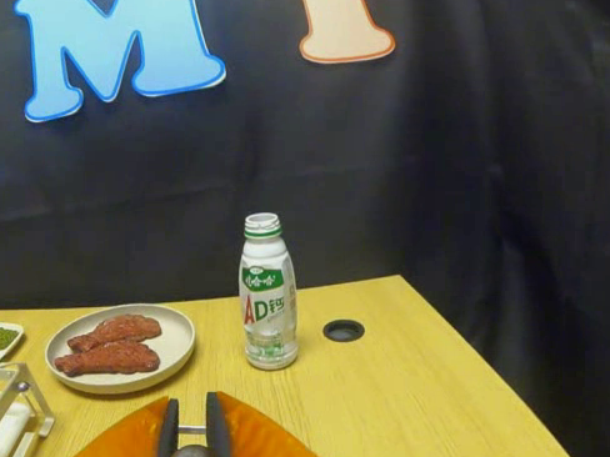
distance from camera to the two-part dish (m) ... Can't see any two-part dish.
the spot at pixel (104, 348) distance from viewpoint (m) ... 0.439
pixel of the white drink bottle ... (268, 294)
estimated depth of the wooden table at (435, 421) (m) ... 0.332
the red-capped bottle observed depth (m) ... Not in frame.
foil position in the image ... Not in this picture.
